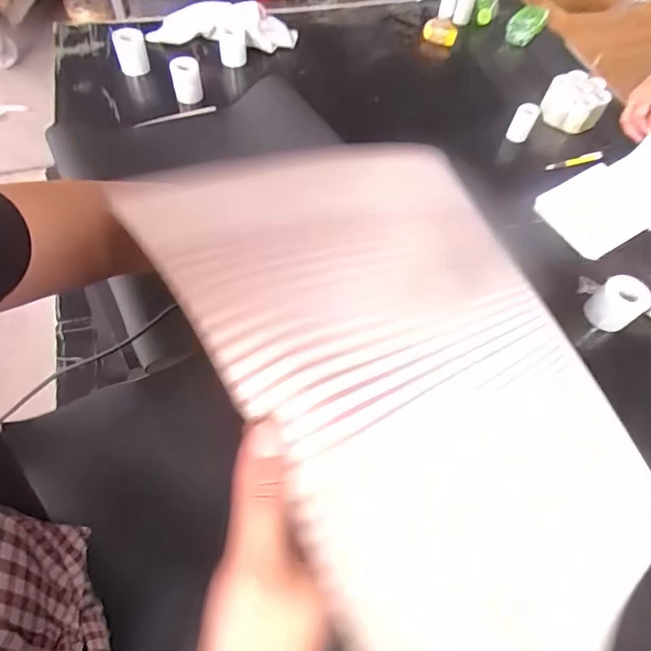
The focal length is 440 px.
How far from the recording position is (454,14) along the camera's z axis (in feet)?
3.75

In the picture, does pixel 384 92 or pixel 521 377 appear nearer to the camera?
pixel 521 377

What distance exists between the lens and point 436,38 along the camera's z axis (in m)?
1.07

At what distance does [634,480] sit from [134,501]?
0.56 meters

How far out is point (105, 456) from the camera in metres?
0.55

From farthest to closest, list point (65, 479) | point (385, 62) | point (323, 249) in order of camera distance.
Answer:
point (385, 62), point (65, 479), point (323, 249)

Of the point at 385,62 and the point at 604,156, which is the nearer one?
the point at 604,156

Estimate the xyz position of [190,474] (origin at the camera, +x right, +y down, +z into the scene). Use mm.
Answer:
(-170, 188, 554)

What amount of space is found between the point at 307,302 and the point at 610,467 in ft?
1.11

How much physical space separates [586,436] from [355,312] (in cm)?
25.6

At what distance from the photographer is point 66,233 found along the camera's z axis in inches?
12.84

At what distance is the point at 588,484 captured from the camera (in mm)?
405

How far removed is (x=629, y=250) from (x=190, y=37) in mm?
1064

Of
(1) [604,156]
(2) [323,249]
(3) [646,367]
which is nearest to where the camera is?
(2) [323,249]

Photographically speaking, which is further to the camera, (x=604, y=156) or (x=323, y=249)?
(x=604, y=156)

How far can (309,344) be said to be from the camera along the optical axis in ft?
1.18

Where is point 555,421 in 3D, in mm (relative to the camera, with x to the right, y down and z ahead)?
(214, 89, 408)

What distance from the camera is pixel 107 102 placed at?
35.28 inches

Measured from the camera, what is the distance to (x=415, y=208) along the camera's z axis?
0.37 meters

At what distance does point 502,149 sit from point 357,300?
30.88 inches

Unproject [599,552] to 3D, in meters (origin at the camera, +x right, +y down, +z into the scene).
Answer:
(0.239, 0.198, 0.383)

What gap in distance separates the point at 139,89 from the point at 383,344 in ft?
3.15

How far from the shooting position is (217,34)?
98.0 centimetres
